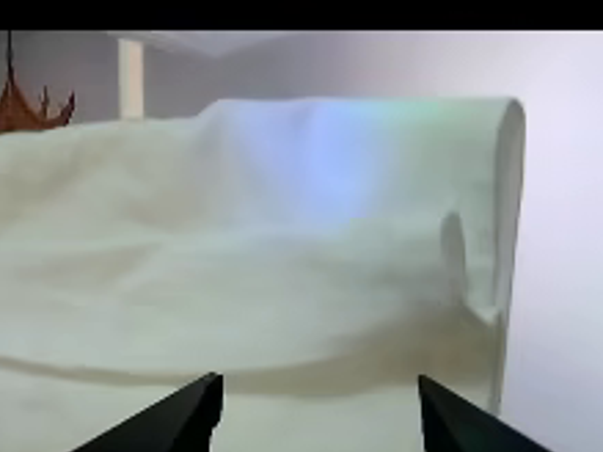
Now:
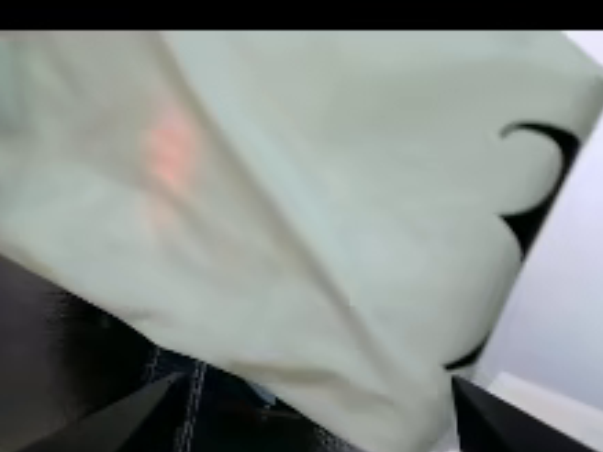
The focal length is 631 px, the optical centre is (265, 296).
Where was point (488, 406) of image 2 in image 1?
on the gripper
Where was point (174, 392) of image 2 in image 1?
on the gripper
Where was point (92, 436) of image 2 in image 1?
on the gripper
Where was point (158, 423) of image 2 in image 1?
on the gripper
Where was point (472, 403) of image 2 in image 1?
on the gripper
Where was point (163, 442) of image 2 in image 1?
on the gripper
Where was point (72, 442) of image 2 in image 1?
on the gripper
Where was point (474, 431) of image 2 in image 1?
on the gripper
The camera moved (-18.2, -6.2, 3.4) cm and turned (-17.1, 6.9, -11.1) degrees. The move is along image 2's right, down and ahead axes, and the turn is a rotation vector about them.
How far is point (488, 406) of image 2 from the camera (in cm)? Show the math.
Match in image 1: it moves with the camera, so can't triangulate
Depth ≈ 14.2 cm
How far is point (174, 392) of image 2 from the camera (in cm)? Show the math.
Match in image 1: it moves with the camera, so can't triangulate
Depth ≈ 15.7 cm
